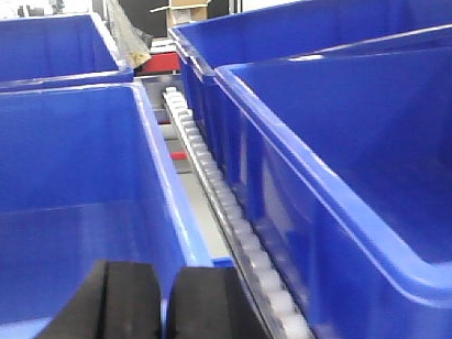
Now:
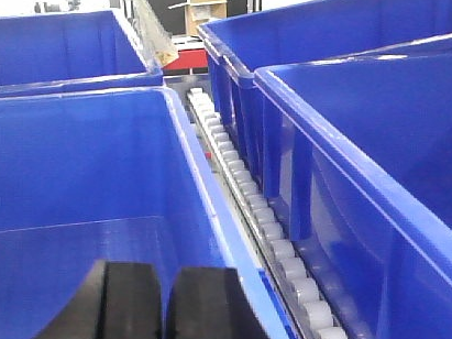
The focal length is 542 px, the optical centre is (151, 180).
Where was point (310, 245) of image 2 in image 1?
[264, 224]
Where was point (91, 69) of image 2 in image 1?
[69, 68]
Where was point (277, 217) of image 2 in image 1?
[238, 200]
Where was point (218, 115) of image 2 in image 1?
[190, 111]
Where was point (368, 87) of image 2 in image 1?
[318, 83]
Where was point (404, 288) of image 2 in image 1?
[327, 247]
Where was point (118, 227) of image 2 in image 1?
[95, 210]
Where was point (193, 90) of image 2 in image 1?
[167, 89]
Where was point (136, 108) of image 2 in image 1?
[109, 102]
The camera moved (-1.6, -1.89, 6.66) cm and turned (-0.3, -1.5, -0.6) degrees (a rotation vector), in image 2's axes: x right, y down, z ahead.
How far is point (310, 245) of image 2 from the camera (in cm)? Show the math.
Match in image 1: (264, 224)
Lens distortion: small
With the camera's turn undone = (264, 224) rotated by (0.3, 1.5, 0.6) degrees = (278, 223)
Disparity in x = 278 - 310 = -32 px
Pixels from centre = 278 - 151 = 127 px
Depth = (focal length × move right - pixels from centre × move ahead) / disparity = (542 × (-1.6) - 127 × 6.66) / (-32) = (-867.2 - 845.82) / (-32) = -1713.02 / (-32) = 53.5 cm
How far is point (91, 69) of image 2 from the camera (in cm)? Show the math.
Match in image 1: (69, 68)
Lens distortion: small
With the camera's turn undone = (69, 68) rotated by (0.3, 1.5, 0.6) degrees = (85, 65)
Disparity in x = 85 - 91 = -6 px, too small to triangulate
Estimated depth ≈ 105.2 cm
